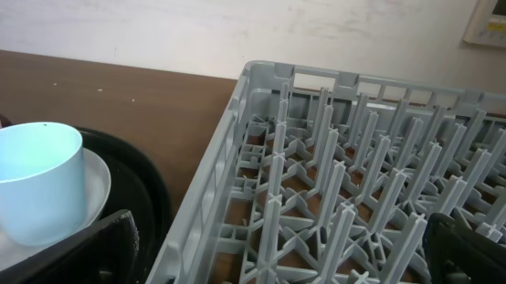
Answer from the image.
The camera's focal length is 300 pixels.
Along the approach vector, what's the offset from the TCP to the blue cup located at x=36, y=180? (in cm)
Roughly 9.6 cm ahead of the tips.
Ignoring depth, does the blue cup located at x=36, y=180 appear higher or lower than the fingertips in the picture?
The blue cup located at x=36, y=180 is higher in the picture.
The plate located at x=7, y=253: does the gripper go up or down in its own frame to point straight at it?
For pointing at the plate located at x=7, y=253, the required vertical shift in the gripper's own frame is down.
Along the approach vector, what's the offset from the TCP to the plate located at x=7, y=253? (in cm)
Roughly 10.1 cm ahead of the tips.
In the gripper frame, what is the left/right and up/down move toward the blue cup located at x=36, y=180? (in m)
The gripper should go 0.168 m left and 0.053 m down.
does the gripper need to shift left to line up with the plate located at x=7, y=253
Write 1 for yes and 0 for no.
1
